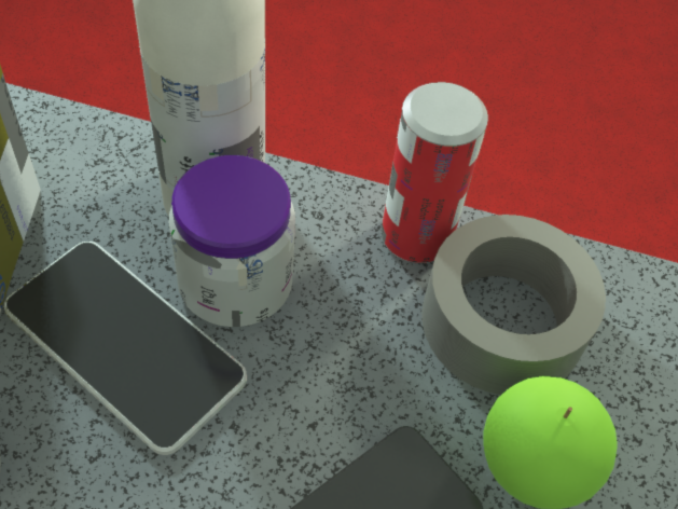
Q1. Along the viewing direction, how far away is the jar near [233, 239] (metres)?
A1. 0.53 metres.

Q2. How far apart are the phone near [126, 346] and pixel [52, 23] in real space, point to point (metres)?
A2. 1.60 metres.

Q3. Looking at this photo, what's the depth of the phone near [126, 346] (metres)?
A3. 0.58 metres.

Q4. Quick one: depth of the can near [431, 168] (metres)?
A4. 0.56 metres.

Q5. I'd like the distance from the camera to pixel [69, 56]. Measure in metres.
A5. 1.93 metres.

Q6. Pixel [410, 142] is how far from the camera (metres)?
A6. 0.55 metres.

